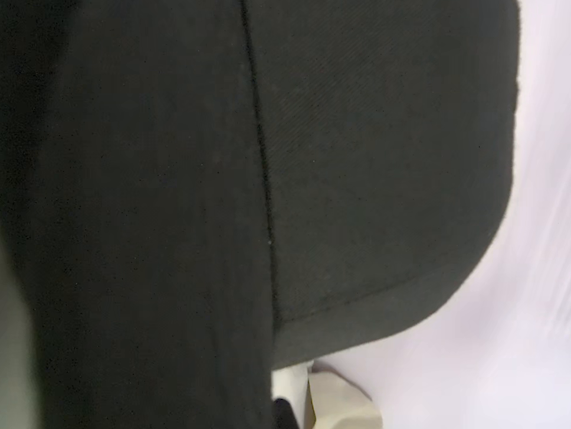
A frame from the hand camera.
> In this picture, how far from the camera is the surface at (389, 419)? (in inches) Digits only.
26.6
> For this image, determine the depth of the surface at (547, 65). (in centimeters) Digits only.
29.6
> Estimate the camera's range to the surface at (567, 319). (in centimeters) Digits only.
45.1
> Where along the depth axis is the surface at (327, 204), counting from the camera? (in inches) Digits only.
3.7
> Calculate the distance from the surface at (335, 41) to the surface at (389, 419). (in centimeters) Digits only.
69.6
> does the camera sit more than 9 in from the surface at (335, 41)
No.
